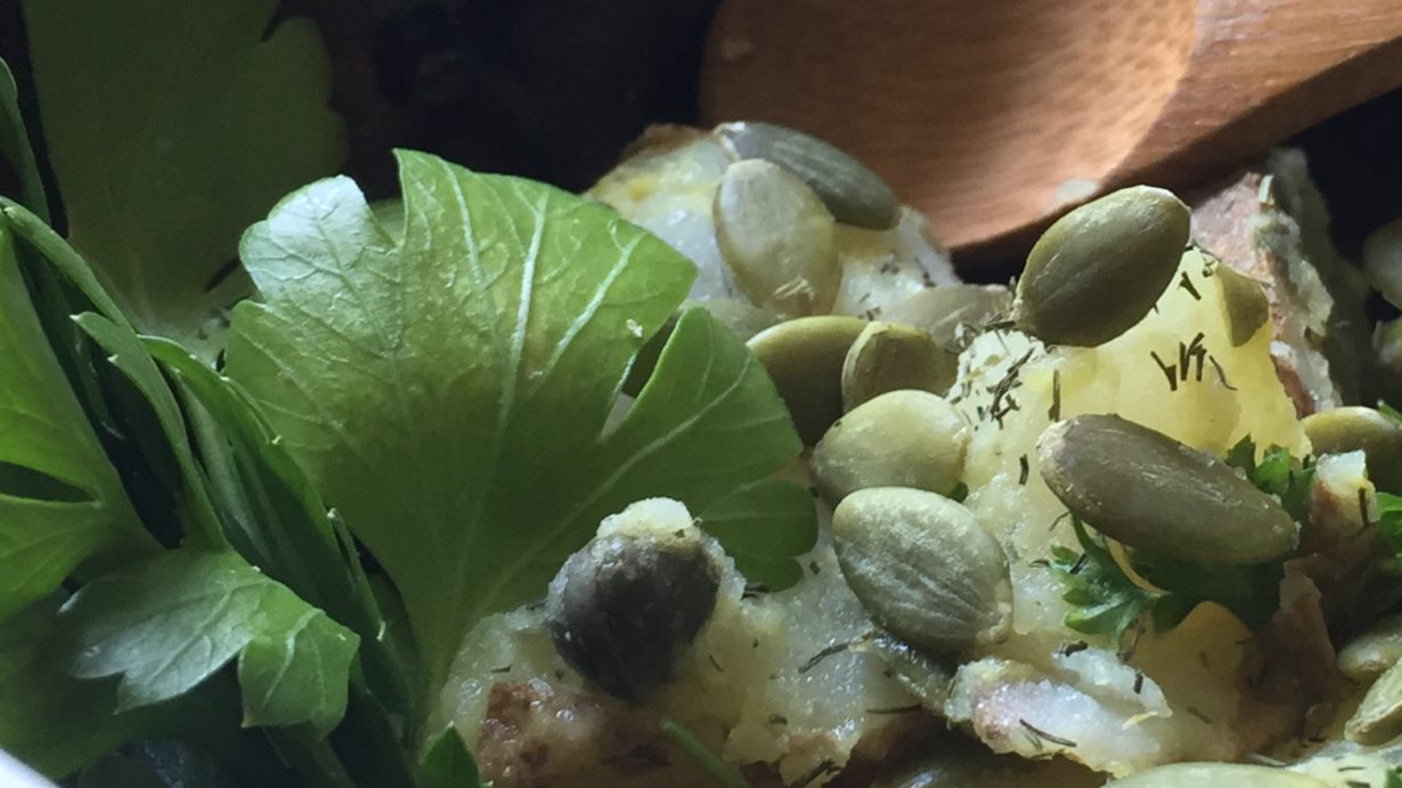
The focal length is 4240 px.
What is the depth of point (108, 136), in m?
0.235
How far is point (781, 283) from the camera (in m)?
0.247
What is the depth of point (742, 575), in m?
0.229
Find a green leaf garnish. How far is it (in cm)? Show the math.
Position in the image: (503, 386)
Opposite edges: (246, 269), (812, 514)
Size in the image = √((812 - 246)² + (514 - 269)²) = 617 px
True size ≈ 3.2 cm
Depth = focal length × true size / size in the image = 4240 × 3.2 / 617 = 22.0 cm
